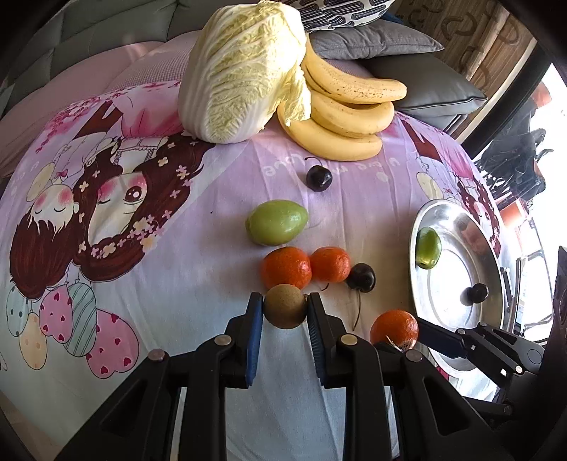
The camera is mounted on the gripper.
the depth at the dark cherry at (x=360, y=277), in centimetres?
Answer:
About 18.6 cm.
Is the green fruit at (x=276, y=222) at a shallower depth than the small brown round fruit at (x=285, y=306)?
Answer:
no
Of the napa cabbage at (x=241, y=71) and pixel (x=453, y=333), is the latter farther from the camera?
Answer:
no
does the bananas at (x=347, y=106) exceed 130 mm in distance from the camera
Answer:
yes
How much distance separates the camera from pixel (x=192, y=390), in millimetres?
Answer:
It's about 52 mm away.
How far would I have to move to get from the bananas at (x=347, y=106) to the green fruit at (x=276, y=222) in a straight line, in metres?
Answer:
The distance is about 0.182 m.
